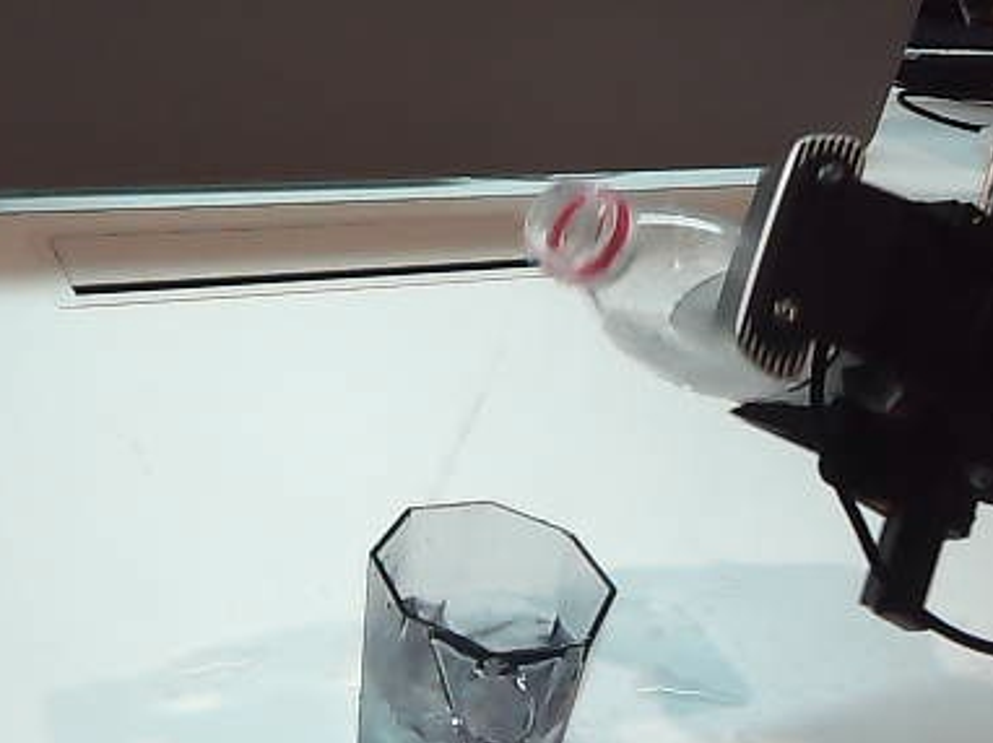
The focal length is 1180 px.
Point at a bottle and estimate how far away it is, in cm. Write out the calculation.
Location: (648, 266)
Edges: (639, 359), (681, 214)
Span in the image = √((681 - 639)² + (359 - 214)²) = 151 px
Actual span ≈ 5.2 cm
Distance = focal length × actual span / span in the image = 1180 × 5.2 / 151 = 40.6 cm
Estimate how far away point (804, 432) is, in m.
0.403
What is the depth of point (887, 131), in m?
1.318
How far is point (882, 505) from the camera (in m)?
0.385
